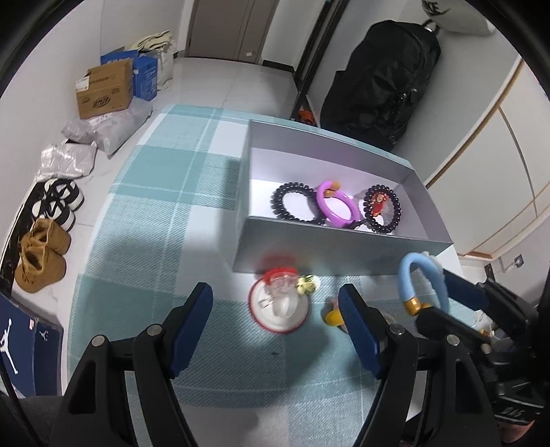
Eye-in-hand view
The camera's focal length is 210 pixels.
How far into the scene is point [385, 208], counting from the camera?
0.212 metres
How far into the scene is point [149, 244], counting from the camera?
0.134 metres
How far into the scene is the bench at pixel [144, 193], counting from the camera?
0.154 metres
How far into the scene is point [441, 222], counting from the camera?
0.153 metres
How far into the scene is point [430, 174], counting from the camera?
0.372 metres
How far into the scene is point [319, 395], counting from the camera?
0.110 metres
